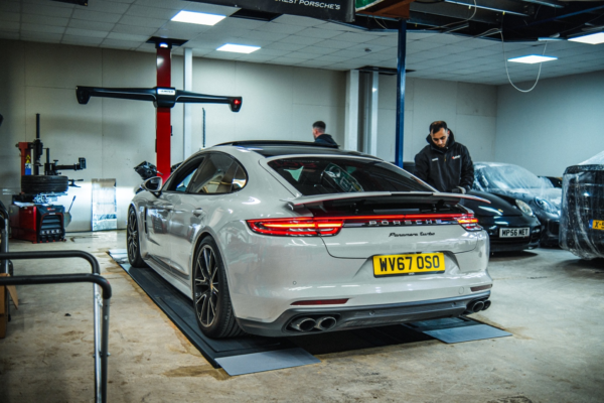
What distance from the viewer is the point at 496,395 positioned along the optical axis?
2584 millimetres

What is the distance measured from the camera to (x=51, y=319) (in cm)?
379

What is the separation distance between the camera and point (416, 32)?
895 cm

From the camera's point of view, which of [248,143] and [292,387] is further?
[248,143]

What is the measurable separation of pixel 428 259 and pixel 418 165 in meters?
2.50

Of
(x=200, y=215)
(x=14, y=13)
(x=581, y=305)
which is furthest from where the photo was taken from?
(x=14, y=13)

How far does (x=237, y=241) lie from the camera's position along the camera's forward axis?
2848 mm

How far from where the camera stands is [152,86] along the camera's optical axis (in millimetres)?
10672

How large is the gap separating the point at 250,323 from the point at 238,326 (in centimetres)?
31

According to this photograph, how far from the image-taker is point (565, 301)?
4.62 metres

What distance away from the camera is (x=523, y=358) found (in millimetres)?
3137

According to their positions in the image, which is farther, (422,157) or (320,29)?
(320,29)

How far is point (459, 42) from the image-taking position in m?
9.78

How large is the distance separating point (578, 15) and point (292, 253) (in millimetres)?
7924

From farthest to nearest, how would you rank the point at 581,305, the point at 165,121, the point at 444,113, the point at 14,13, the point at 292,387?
the point at 444,113
the point at 165,121
the point at 14,13
the point at 581,305
the point at 292,387

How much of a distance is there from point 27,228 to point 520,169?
317 inches

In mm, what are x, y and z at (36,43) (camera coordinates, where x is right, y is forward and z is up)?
(-4931, 9703, 2929)

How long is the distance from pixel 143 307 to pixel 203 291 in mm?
1092

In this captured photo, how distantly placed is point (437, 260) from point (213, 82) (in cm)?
939

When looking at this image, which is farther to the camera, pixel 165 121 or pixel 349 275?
pixel 165 121

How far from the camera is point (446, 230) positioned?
2.95 m

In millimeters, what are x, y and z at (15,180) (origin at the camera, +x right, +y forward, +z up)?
(-5281, 9625, 381)

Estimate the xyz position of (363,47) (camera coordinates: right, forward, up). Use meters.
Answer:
(1.21, 10.20, 3.00)
